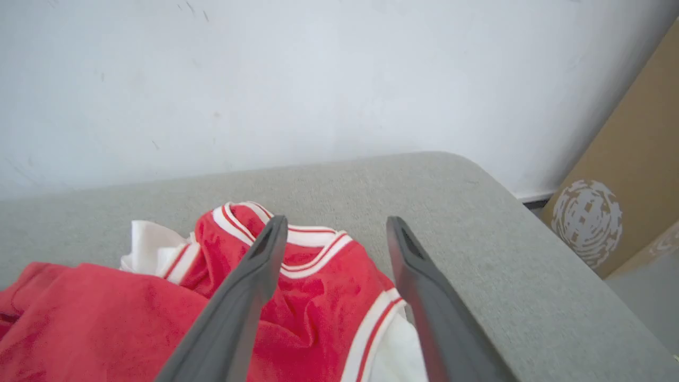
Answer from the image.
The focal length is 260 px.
What depth would a depth sensor at the camera report for the cardboard box near (626,185), in cm?
approximately 55.5 cm
What is the direct line distance between the garment near (318,297) and the cardboard box near (626,185), in cm?
approximately 76.0 cm
Camera distance of the garment near (318,297), in cm?
approximately 20.2 cm
please estimate depth for the point at (243,104)
[cm]
approximately 46.3 cm
Can you see whether the point at (385,320) or the point at (70,103) is farther from the camera?
the point at (70,103)
Find the distance between the point at (521,101) and the camera. [cm]
approximately 56.0 cm
